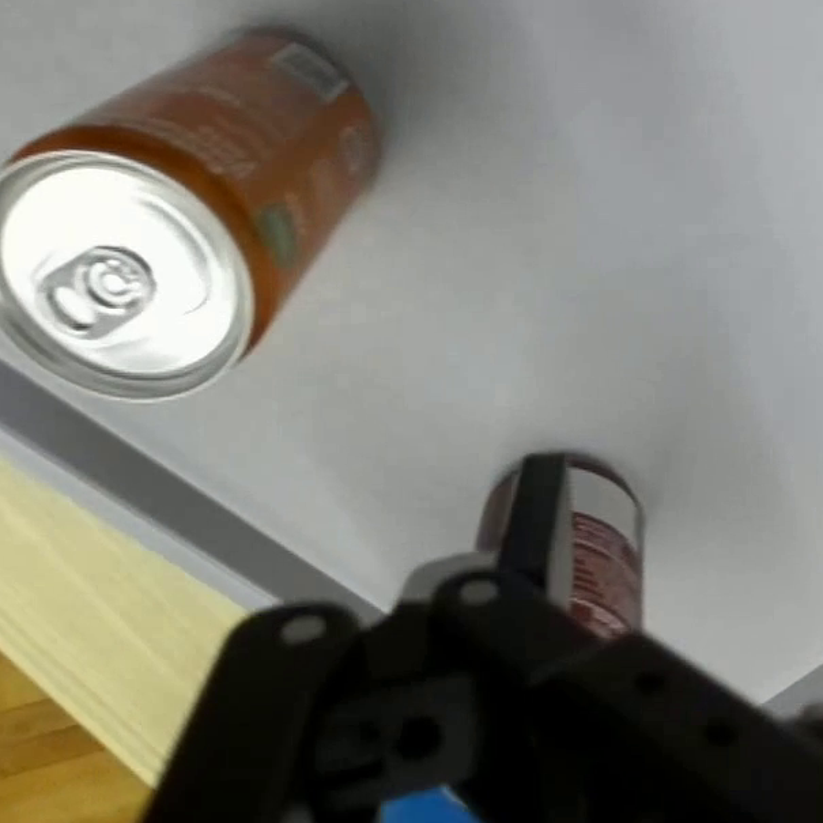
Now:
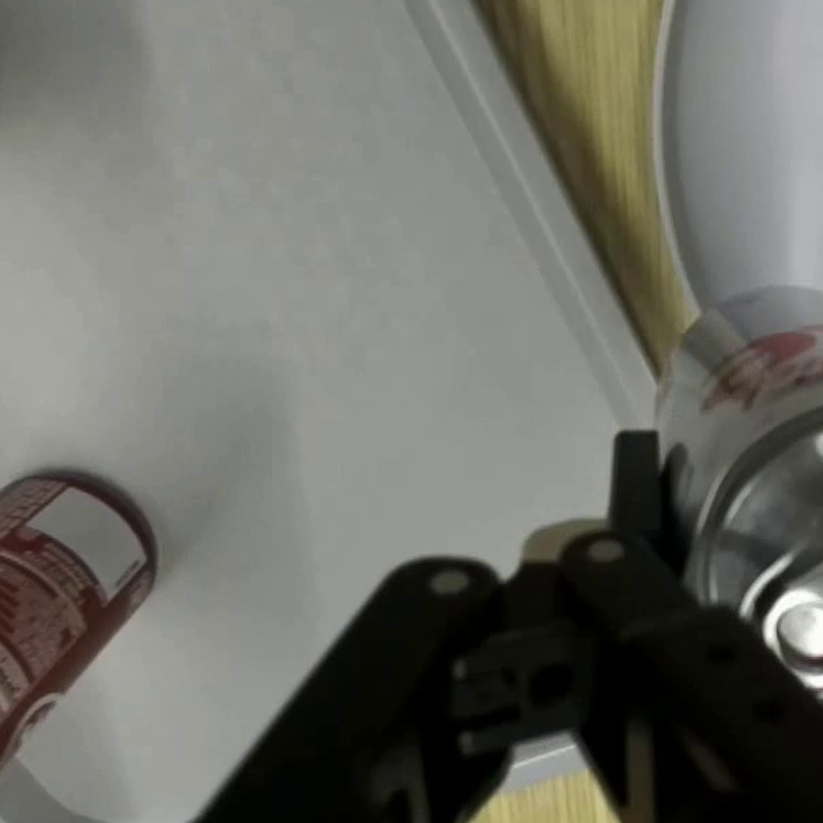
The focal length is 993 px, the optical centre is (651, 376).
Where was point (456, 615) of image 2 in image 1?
on the gripper
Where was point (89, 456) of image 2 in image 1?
[555, 436]
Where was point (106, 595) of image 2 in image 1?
[635, 548]
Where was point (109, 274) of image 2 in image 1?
[536, 259]
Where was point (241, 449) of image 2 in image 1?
[692, 381]
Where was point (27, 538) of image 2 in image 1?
[568, 518]
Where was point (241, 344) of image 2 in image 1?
[671, 282]
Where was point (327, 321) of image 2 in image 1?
[747, 230]
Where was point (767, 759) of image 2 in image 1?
on the gripper
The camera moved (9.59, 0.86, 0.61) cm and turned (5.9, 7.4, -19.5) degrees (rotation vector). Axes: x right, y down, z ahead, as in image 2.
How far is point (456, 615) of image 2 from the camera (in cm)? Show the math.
In image 1: it moves with the camera, so can't triangulate
Estimated depth ≈ 10.9 cm
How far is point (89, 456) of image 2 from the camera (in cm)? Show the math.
In image 1: (555, 436)
Lens distortion: small
Without the rotation = (555, 436) rotated by (-5.9, -7.4, 19.5) degrees = (391, 481)
Parallax in x = 391 - 89 = 302 px
Pixels from centre = 391 - 651 = -260 px
Depth = (focal length * move right - pixels from centre * move ahead) / parallax = (993 * 9.59 - (-260) * 0.61) / 302 = (9522.87 - (-158.6)) / 302 = 9681.47 / 302 = 32.1 cm
